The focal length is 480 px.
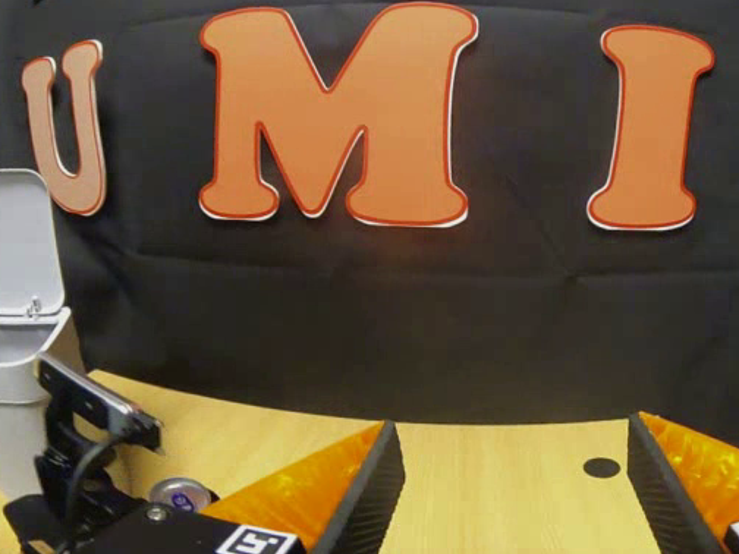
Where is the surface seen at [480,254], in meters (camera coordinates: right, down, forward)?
(0.134, -0.031, 0.558)

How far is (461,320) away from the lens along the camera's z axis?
1.976 feet

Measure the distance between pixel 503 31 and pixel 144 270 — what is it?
2.062ft

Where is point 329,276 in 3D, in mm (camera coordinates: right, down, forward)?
(-53, 0, 607)

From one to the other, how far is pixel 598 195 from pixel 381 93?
296mm

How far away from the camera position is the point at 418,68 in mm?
482

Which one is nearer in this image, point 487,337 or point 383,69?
point 383,69

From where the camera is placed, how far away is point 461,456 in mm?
619

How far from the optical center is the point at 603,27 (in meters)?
0.430

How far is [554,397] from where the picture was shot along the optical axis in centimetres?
63.7

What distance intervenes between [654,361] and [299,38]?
0.695m

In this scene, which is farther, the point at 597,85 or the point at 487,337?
the point at 487,337

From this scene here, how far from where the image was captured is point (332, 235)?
1.907ft

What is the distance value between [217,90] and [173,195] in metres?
0.173

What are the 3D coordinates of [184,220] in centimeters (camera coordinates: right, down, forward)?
(-26.5, -7.9, 62.1)

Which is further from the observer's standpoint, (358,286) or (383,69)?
(358,286)

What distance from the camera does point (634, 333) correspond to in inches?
22.45

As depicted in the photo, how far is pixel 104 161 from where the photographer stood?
2.031ft

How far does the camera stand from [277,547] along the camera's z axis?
80 mm

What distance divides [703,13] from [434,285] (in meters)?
0.544

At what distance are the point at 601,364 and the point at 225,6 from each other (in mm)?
768
